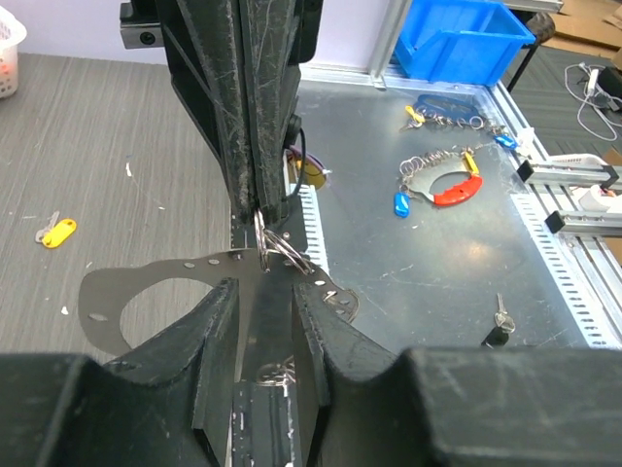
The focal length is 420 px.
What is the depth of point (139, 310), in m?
0.492
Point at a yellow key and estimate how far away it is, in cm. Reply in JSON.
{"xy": [62, 231], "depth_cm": 54.0}
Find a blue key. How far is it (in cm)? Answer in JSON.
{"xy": [399, 199], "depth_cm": 64.7}
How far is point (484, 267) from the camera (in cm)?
59.9
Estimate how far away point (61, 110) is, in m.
0.682
